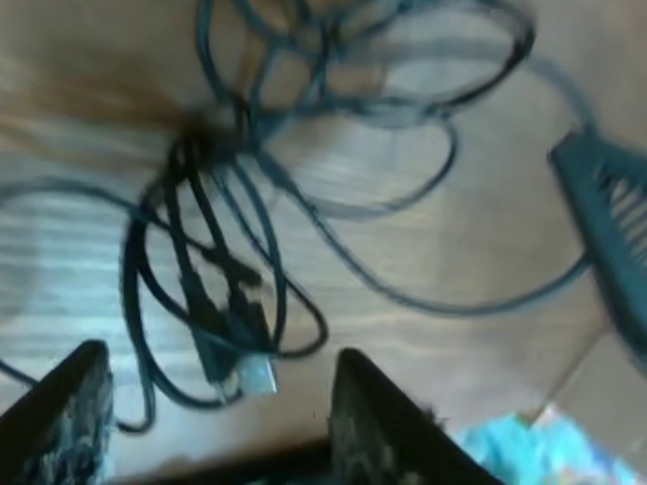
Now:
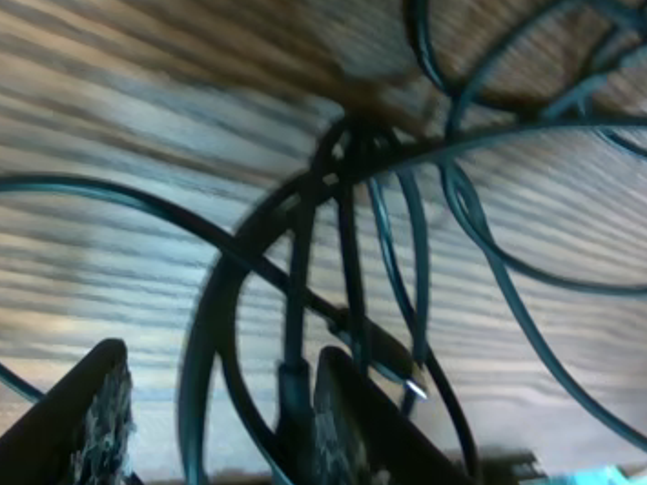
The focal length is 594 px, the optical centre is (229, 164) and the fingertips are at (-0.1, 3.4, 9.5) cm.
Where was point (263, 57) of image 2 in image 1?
[127, 104]
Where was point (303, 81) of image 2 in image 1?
[154, 116]
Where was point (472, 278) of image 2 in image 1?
[316, 243]
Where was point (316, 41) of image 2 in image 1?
[155, 92]
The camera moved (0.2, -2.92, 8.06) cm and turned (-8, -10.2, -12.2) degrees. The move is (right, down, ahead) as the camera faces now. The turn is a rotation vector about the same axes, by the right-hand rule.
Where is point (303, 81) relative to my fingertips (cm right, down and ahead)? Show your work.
Match in image 1: (154, 116)
Lens distortion: small
With the camera's turn undone = (154, 116) rotated by (8, 10.2, 12.2) degrees = (280, 28)
Disparity in y = 28 - 81 = -53 px
Pixels from centre = 28 - 164 = -136 px
Depth = (focal length · move down - pixels from centre · move ahead) / disparity = (594 · (-2.92) - (-136) · 8.06) / (-53) = (-1734.48 - (-1096.16)) / (-53) = -638.32 / (-53) = 12.0 cm
Right of the camera = (x - centre x) · depth / focal length = (303 - 229) · 12.0 / 594 = 1.5 cm
Down from the camera = (y - centre y) · depth / focal length = (81 - 164) · 12.0 / 594 = -1.7 cm
From the fingertips = (right, down, depth) - fingertips = (1.5, -1.7, 12.0) - (-0.1, 3.4, 9.5) = (1.6, -5.1, 2.5) cm
Between the fingers? no
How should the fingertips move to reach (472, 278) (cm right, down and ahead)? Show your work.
Match in image 1: (316, 243)
Lens distortion: small
With the camera's turn undone = (316, 243) rotated by (8, 10.2, 12.2) degrees = (415, 190)
Disparity in y = 190 - 278 = -88 px
Pixels from centre = 190 - 164 = 26 px
Depth = (focal length · move down - pixels from centre · move ahead) / disparity = (594 · (-2.92) - 26 · 8.06) / (-88) = (-1734.48 - 209.56) / (-88) = -1944.04 / (-88) = 22.1 cm
Right of the camera = (x - centre x) · depth / focal length = (472 - 229) · 22.1 / 594 = 9.0 cm
Down from the camera = (y - centre y) · depth / focal length = (278 - 164) · 22.1 / 594 = 4.2 cm
From the fingertips = (right, down, depth) - fingertips = (9.0, 4.2, 22.1) - (-0.1, 3.4, 9.5) = (9.1, 0.8, 12.6) cm
Between the fingers? no
